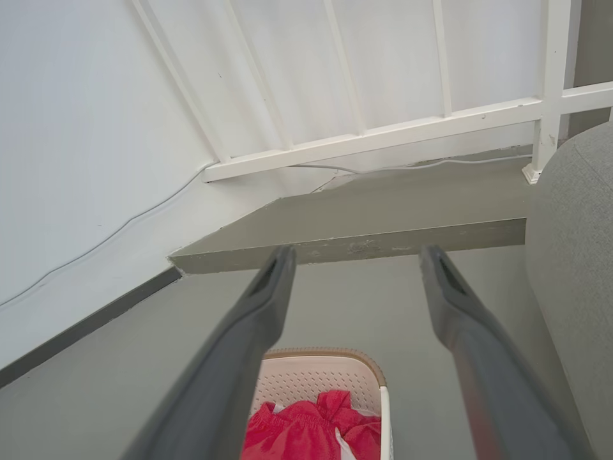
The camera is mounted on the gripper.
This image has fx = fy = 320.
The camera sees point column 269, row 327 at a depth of 8.5 centimeters.
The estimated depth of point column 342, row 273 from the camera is 73.7 centimeters.
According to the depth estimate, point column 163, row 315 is 86.1 centimeters from the camera.
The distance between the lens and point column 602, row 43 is 61.0 centimeters.
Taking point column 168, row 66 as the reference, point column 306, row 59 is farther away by 13.1 centimeters.
